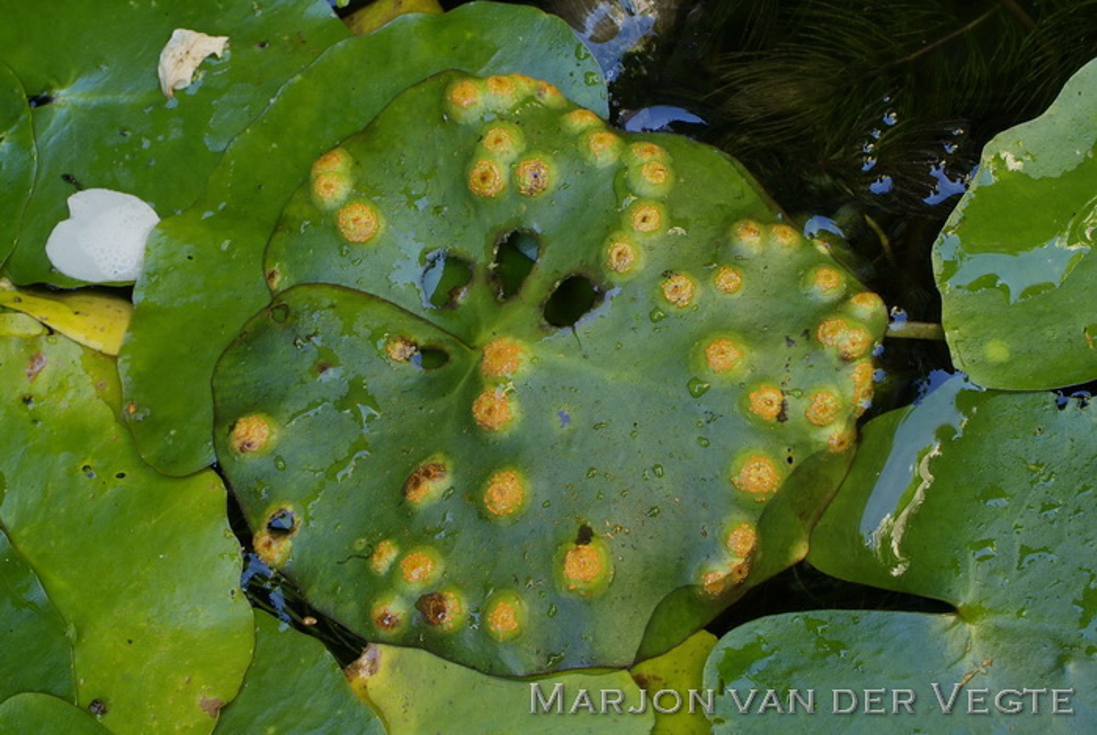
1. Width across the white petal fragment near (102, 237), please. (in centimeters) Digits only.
1.3
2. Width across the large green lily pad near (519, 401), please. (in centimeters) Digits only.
7.9
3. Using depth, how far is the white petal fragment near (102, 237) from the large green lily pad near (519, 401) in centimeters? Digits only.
5.8
